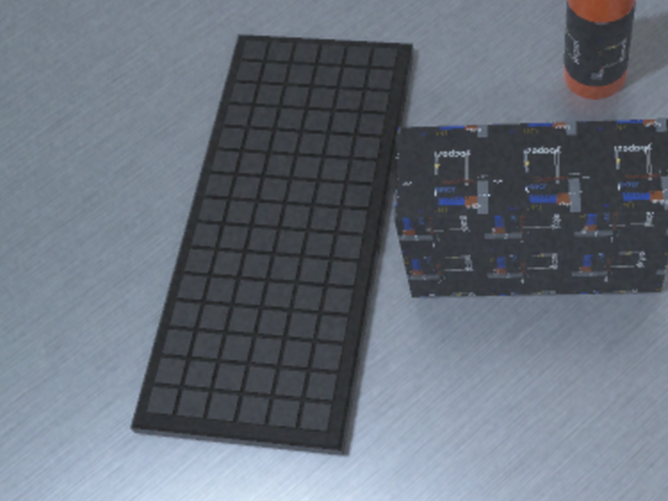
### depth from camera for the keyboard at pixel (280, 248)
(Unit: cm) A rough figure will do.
It's roughly 70 cm from the lens.

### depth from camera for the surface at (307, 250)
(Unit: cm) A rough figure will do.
It's roughly 69 cm from the lens.

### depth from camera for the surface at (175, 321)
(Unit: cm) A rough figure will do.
It's roughly 68 cm from the lens.

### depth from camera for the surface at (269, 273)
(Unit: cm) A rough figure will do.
It's roughly 69 cm from the lens.

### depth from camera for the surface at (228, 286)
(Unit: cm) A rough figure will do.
It's roughly 69 cm from the lens.

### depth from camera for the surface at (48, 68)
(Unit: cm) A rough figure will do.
It's roughly 82 cm from the lens.

